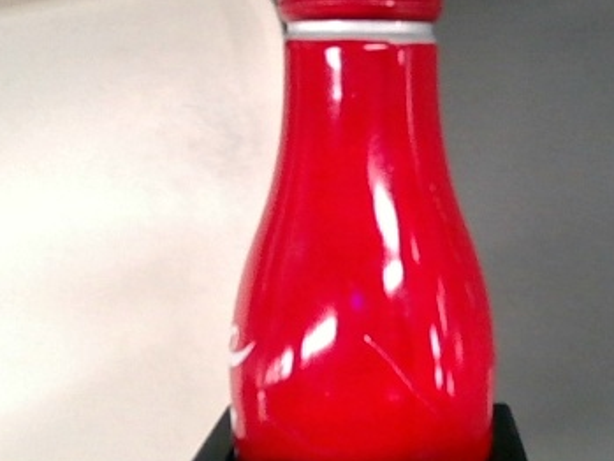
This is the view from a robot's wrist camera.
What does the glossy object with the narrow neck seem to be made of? Shiny plastic or coated metal
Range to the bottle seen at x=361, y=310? 11.0 cm
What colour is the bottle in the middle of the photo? The bottle is bright red.
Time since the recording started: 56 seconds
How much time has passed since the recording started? 56 seconds
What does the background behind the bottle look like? It is a plain backdrop, pale cream on the left and dark grey on the right.
